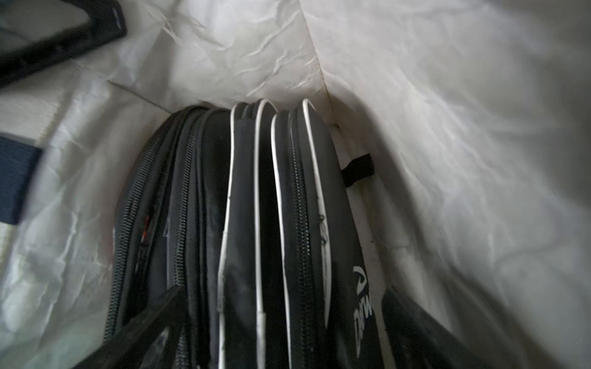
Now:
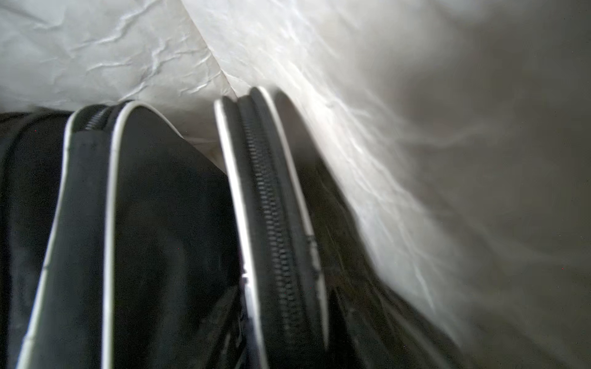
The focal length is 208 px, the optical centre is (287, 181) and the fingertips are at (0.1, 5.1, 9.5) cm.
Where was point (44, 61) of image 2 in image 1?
[214, 72]
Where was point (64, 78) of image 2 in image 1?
[220, 82]
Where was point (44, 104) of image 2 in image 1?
[204, 99]
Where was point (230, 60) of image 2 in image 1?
[333, 62]
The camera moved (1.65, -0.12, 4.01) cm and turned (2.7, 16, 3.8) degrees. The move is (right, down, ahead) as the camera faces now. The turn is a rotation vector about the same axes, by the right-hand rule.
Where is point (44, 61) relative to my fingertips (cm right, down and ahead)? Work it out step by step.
Same point in image 1: (214, 72)
Lens distortion: small
With the camera's turn undone = (214, 72) rotated by (-2.7, -16, -3.8) degrees = (134, 76)
Shift in x = 134 − 44 = 90 px
Pixels from centre = 134 − 287 = -153 px
Depth = (focal length × move right − pixels from centre × move ahead) ÷ shift = (208 × 1.65 − (-153) × 4.01) ÷ 90 = (343.2 − (-613.53)) ÷ 90 = 956.73 ÷ 90 = 10.6 cm
Right of the camera ≈ -12.5 cm
Down from the camera ≈ -5.7 cm
From the fingertips = (right, down, depth) − fingertips = (-12.5, -5.7, 10.6) − (0.1, 5.1, 9.5) = (-12.6, -10.8, 1.1) cm
Would closing now pinch that exact spot? no
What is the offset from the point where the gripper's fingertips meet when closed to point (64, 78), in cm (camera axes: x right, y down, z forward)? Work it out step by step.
Same point in image 1: (220, 82)
Lens distortion: small
With the camera's turn undone = (220, 82) rotated by (-2.7, -16, -3.8) degrees = (143, 87)
Shift in x = 143 − 64 = 79 px
Pixels from centre = 143 − 287 = -144 px
Depth = (focal length × move right − pixels from centre × move ahead) ÷ shift = (208 × 1.65 − (-144) × 4.01) ÷ 79 = (343.2 − (-577.44)) ÷ 79 = 920.64 ÷ 79 = 11.7 cm
Right of the camera ≈ -12.6 cm
Down from the camera ≈ -5.4 cm
From the fingertips = (right, down, depth) − fingertips = (-12.6, -5.4, 11.7) − (0.1, 5.1, 9.5) = (-12.7, -10.5, 2.2) cm
Would closing now pinch that exact spot? no
